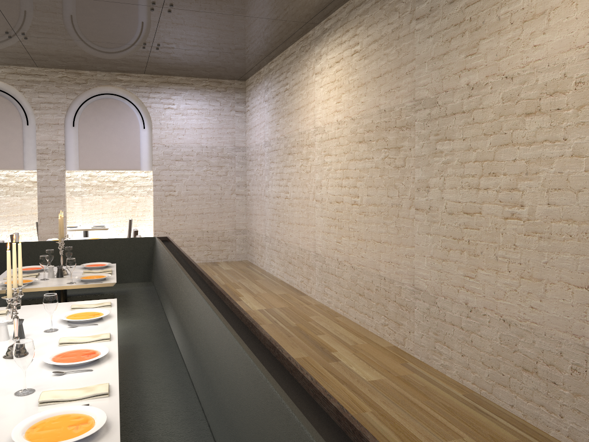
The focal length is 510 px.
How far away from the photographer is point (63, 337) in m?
2.99

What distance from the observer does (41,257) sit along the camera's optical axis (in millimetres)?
4837

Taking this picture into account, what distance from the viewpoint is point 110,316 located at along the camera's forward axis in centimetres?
351

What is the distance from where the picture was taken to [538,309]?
345 centimetres

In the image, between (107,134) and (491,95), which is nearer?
(491,95)

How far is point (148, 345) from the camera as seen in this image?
389cm

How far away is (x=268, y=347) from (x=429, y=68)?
325cm

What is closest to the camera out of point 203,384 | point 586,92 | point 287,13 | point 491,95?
point 203,384

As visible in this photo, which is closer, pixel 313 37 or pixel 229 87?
pixel 313 37

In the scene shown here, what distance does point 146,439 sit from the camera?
2.46 metres

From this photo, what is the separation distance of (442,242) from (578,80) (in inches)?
70.0

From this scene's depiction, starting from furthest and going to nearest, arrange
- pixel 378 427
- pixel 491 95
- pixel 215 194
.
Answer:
pixel 215 194 > pixel 491 95 > pixel 378 427

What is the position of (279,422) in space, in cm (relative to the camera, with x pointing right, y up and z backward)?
(-5, -70, -160)

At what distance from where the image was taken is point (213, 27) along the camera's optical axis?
7.15 metres

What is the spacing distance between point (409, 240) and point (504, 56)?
1.95 m

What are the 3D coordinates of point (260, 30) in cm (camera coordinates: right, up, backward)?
(-49, 242, -730)

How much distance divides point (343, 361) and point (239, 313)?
91.0 inches

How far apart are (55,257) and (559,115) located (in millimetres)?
5464

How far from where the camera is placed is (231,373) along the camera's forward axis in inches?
87.9

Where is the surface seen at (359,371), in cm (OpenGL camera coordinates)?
(58, -152, -452)

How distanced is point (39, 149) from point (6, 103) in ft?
3.33

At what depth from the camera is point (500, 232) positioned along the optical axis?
149 inches

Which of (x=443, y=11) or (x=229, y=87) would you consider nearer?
(x=443, y=11)
